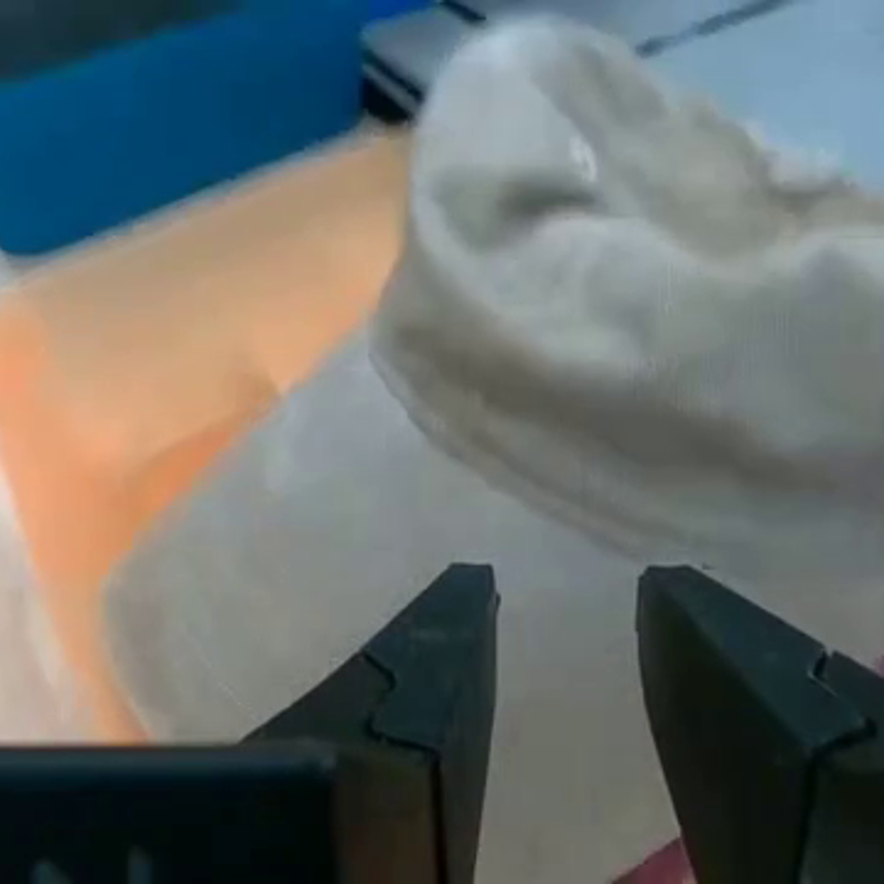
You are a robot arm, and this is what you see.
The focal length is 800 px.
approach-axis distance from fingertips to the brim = 3.4 cm
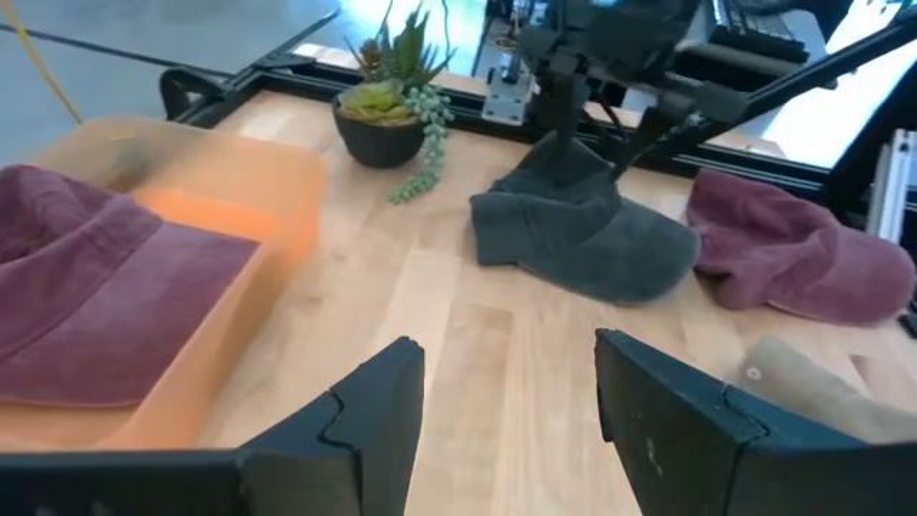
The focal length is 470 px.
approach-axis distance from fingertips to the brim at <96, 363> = 12.2 cm
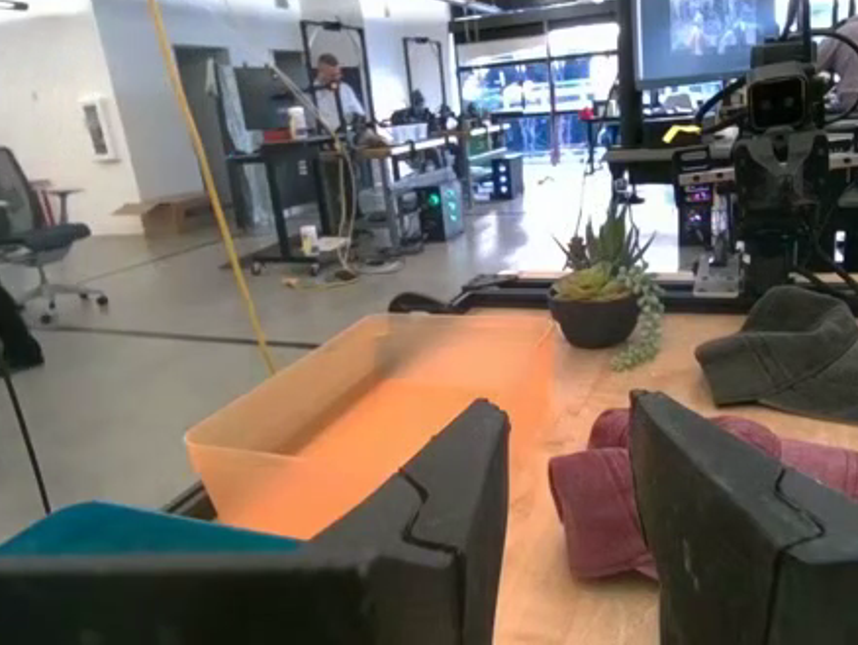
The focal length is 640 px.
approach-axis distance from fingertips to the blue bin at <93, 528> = 17.3 cm
